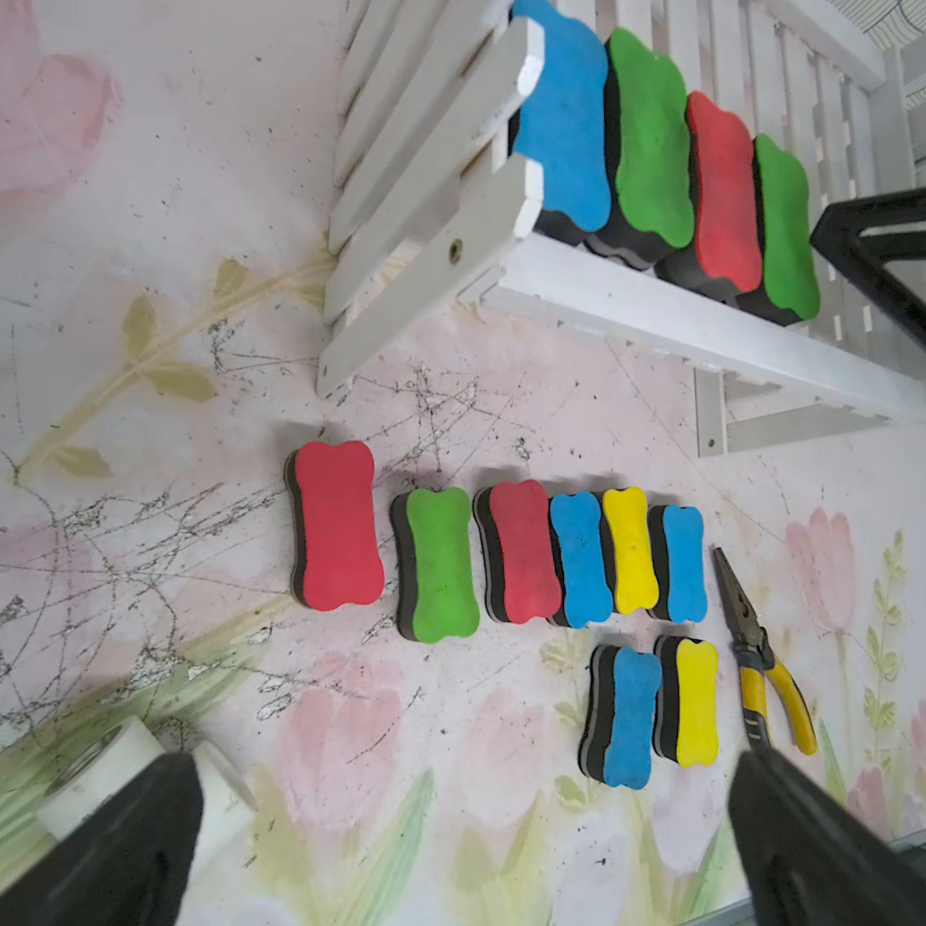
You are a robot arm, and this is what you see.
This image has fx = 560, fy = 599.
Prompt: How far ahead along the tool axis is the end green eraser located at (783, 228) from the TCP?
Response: 18.4cm or so.

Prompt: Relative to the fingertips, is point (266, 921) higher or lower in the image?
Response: In the image, point (266, 921) appears lower than the fingertips.

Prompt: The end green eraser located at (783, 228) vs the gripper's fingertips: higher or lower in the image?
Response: In the image, the end green eraser located at (783, 228) appears higher than the gripper's fingertips.

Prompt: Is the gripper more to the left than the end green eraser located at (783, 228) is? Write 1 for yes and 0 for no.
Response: 1

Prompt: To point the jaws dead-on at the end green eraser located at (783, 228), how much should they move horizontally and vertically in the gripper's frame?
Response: It's 13.0cm to the right and 6.5cm up in the gripper's frame.

